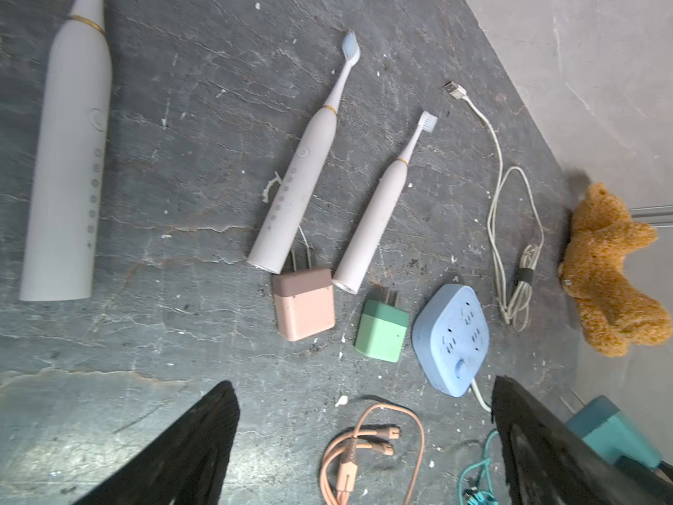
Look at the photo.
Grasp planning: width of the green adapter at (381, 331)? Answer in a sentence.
I'd estimate 4.5 centimetres.
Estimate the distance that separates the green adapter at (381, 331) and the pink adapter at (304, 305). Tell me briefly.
approx 8.1 centimetres
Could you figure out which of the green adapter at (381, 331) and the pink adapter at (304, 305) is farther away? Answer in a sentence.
The green adapter, it's more distant.
